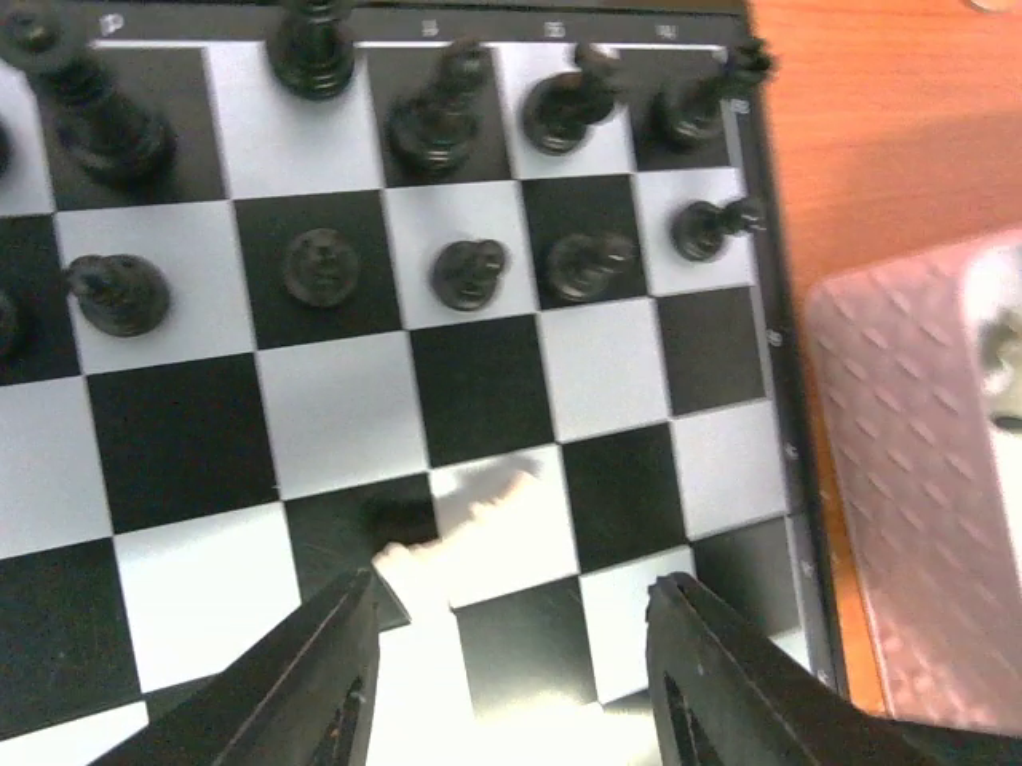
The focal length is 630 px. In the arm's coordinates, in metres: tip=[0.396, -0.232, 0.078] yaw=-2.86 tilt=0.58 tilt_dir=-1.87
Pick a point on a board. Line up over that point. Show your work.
Board: at (200, 466)
Spot straight below the gripper: (446, 551)
Offset right in the image ≈ -0.049 m
Offset up in the image ≈ 0.020 m
Image right, in the arm's axes = (cos(yaw), sin(yaw)) = (cos(-2.86), sin(-2.86)) = (-0.961, -0.278)
Image up, in the arm's axes = (-sin(yaw), cos(yaw)) = (0.278, -0.961)
Move = offset right × image right + offset up × image up = -0.049 × (-0.961, -0.278) + 0.020 × (0.278, -0.961) = (0.053, -0.006) m
New position = tip + move = (0.396, -0.232) + (0.053, -0.006) = (0.449, -0.238) m
Length of the move = √(0.053² + (-0.006)²) = 0.053 m
Lined up before moving (within 0.02 m)? 0.053 ≥ 0.02, so no
